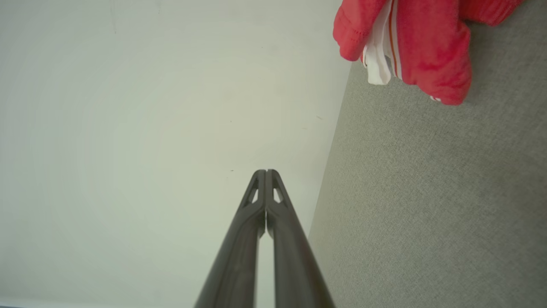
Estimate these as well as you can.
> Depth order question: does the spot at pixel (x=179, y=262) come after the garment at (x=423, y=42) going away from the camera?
Yes
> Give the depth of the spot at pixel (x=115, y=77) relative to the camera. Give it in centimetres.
45.0 centimetres
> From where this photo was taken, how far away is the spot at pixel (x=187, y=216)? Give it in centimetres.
60.6 centimetres
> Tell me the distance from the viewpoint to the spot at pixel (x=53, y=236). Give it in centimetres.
59.5 centimetres
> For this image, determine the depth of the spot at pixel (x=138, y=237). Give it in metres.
0.622 metres
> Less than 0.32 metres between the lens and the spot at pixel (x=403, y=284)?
Yes
